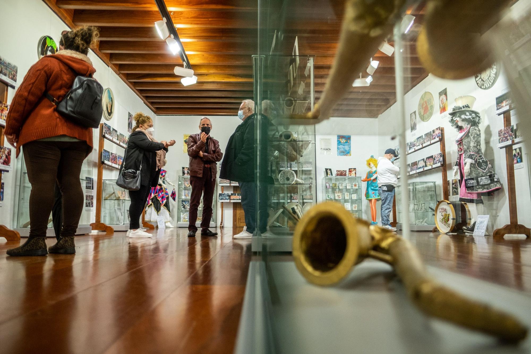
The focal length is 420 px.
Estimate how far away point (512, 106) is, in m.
0.729
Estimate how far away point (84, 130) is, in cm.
314.5
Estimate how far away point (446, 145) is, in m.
0.798
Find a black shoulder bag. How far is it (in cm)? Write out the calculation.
Position in the image: (81, 102)
Edges: (70, 68), (99, 123)
Size in the image = sqrt((99 - 70)^2 + (123 - 68)^2) = 62 px
Actual size ≈ 45.3 cm
Distance = focal length * actual size / size in the image = 420 * 45.3 / 62 = 306.9 cm
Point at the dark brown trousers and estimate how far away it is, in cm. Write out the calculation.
Position in the image: (45, 180)
Edges: (55, 141), (60, 235)
Size in the image = sqrt((60 - 55)^2 + (235 - 141)^2) = 94 px
Actual size ≈ 66.7 cm
Distance = focal length * actual size / size in the image = 420 * 66.7 / 94 = 298.0 cm
